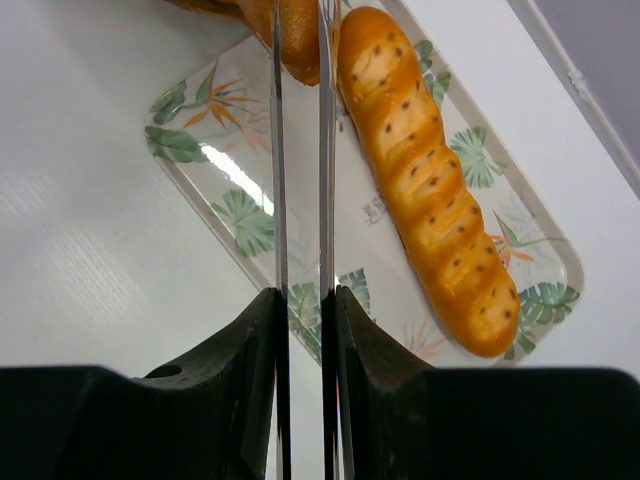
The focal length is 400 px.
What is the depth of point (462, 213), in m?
0.386
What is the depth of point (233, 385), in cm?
7.1
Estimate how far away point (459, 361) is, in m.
0.440
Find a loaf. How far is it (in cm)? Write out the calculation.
Pixel: (470, 289)
Endpoints: (385, 200), (460, 167)
Size in pixels = sqrt((460 - 385)^2 + (200 - 167)^2) = 82 px
Actual size: about 8.0 cm
Distance = focal length * actual size / size in pixels = 400 * 8.0 / 82 = 39.0 cm
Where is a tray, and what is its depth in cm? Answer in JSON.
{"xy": [207, 130], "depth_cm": 38.9}
